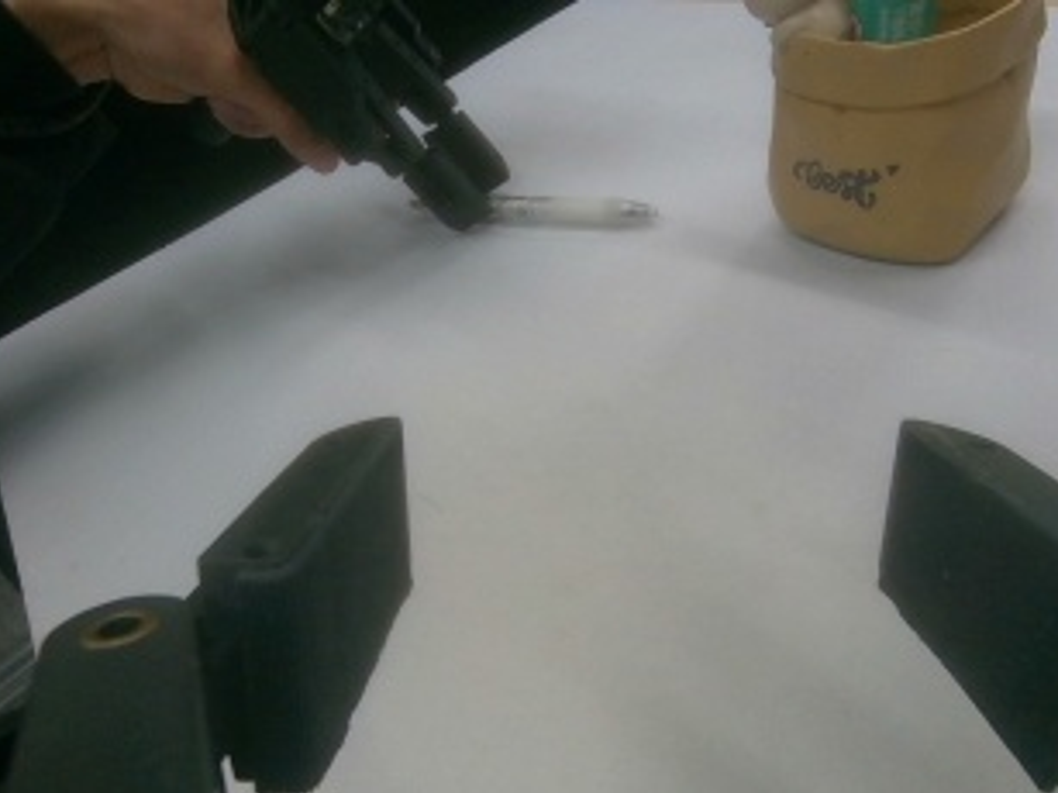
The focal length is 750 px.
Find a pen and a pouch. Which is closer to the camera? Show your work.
Pen: at (580, 212), depth ≈ 34.0 cm
Pouch: at (901, 156), depth ≈ 22.8 cm
Depths: 22.8 < 34.0
Closer: pouch
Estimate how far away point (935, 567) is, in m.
0.090
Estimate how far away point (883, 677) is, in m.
0.163
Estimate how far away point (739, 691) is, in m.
0.170
